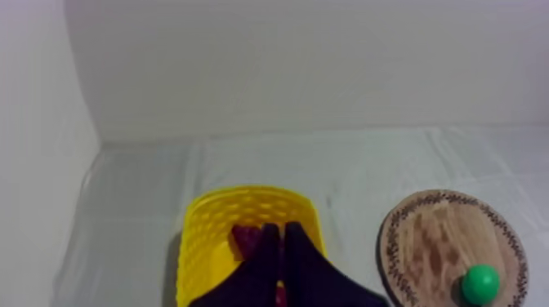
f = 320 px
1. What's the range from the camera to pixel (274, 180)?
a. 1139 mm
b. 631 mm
b.
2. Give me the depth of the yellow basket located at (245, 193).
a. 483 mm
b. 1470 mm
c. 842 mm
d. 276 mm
a.
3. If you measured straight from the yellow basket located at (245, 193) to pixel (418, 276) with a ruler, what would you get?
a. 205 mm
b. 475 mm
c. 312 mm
c.
